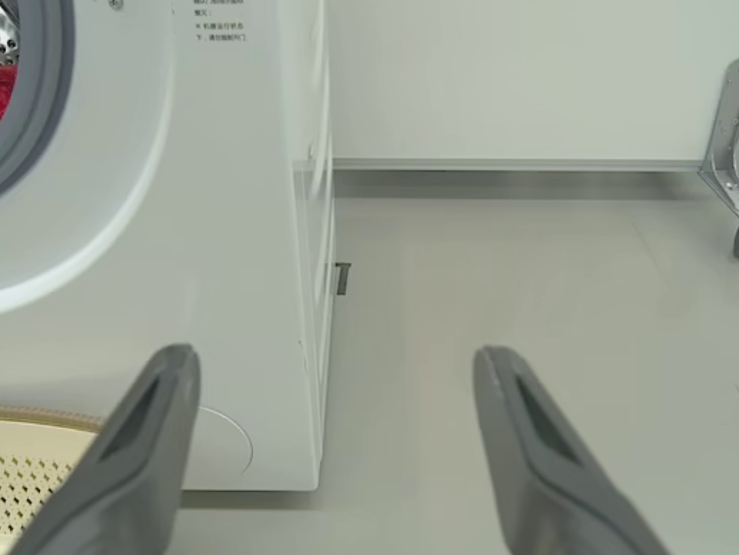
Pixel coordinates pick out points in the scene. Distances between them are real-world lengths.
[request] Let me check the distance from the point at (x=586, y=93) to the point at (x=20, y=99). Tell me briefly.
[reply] Roughly 828 mm in a straight line.
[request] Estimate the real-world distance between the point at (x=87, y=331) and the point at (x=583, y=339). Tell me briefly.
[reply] Somewhere around 583 mm.
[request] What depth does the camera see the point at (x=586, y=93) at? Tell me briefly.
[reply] 1059 mm, roughly.
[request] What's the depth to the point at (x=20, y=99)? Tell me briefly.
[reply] Approximately 435 mm.
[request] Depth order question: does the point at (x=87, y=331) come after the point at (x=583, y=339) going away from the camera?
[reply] no
